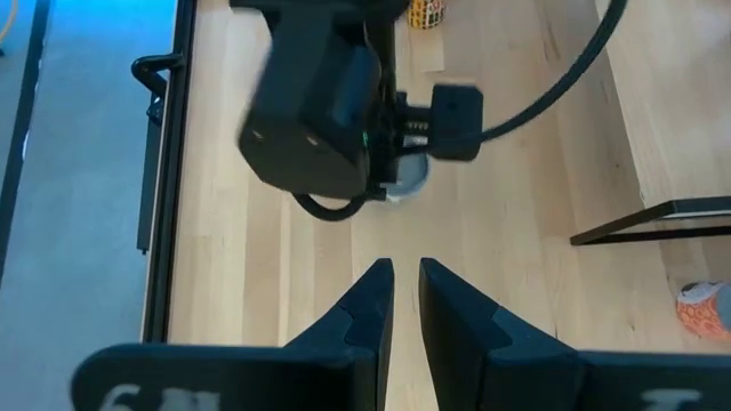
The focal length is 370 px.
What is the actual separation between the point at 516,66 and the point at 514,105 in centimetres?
6.2

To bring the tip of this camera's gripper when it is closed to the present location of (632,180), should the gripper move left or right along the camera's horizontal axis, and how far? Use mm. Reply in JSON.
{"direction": "right", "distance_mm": 227}

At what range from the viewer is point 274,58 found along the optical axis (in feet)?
0.51

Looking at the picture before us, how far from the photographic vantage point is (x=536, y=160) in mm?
484

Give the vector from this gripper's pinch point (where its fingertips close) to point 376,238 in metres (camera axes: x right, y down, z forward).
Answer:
(0.000, 0.017, 0.368)

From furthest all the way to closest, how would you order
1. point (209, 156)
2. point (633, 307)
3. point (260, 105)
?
point (209, 156)
point (633, 307)
point (260, 105)

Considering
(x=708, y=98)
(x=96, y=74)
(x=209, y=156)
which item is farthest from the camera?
(x=96, y=74)

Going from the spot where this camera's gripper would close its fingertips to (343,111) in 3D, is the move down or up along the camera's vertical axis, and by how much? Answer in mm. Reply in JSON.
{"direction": "up", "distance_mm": 63}

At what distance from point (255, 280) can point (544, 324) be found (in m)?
0.36

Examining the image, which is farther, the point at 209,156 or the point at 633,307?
the point at 209,156

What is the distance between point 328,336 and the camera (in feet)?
0.20

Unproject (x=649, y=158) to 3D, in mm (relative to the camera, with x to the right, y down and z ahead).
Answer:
(250, -46, 326)

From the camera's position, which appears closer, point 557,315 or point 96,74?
point 557,315

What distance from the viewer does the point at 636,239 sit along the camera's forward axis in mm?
449

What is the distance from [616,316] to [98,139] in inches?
74.27

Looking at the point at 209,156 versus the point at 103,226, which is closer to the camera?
the point at 209,156

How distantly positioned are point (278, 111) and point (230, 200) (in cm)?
39.1

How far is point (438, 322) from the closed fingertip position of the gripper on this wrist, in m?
0.03

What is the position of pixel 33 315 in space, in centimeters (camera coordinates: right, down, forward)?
(-126.9, 40.1, 138.5)

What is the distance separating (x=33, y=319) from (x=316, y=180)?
5.811 ft

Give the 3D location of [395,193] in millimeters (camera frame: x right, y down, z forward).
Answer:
(31, -19, 421)

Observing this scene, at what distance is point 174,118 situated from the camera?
53.6 cm

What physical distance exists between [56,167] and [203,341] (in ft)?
5.22

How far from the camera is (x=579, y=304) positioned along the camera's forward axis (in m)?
0.44

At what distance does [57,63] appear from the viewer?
1.69 m

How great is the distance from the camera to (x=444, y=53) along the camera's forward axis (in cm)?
53.5

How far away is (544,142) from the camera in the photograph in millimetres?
489
